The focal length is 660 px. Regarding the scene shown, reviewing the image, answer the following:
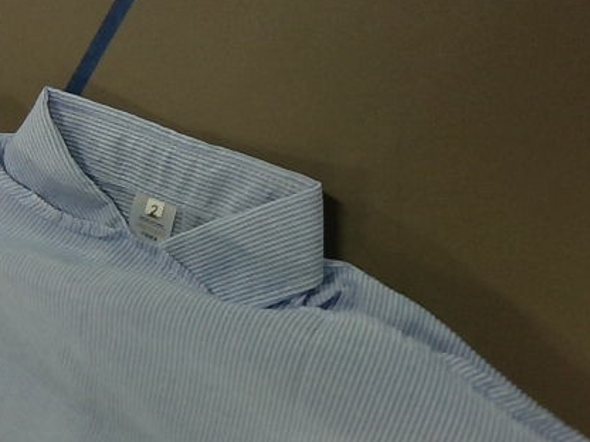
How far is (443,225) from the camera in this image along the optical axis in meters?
0.298

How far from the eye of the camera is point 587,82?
10.89 inches

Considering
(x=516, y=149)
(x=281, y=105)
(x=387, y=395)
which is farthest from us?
(x=281, y=105)

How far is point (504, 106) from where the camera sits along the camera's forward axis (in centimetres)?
28.7

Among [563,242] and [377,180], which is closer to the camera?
[563,242]

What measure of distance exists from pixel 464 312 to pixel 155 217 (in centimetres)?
15.5

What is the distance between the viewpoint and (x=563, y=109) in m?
0.280

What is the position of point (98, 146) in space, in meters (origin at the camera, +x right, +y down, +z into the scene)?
(-0.101, -0.038, 0.334)

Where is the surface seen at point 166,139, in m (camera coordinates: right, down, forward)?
(-0.064, -0.041, 0.323)

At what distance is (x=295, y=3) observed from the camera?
12.28 inches

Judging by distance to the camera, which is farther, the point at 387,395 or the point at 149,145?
the point at 149,145

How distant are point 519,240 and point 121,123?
0.199m

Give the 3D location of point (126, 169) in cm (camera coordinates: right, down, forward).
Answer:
(-8.5, -2.6, 33.1)

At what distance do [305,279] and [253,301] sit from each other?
2.8 centimetres

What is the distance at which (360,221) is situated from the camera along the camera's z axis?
0.308 m

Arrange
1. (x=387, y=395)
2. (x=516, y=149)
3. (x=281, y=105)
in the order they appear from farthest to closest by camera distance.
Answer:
(x=281, y=105), (x=516, y=149), (x=387, y=395)

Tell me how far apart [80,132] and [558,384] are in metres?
0.258

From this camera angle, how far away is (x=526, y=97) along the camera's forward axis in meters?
0.284

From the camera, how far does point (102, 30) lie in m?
0.343

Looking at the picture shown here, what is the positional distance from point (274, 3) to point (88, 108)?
0.359 feet

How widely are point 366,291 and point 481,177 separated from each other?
0.071m

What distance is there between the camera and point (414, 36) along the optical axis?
296 millimetres
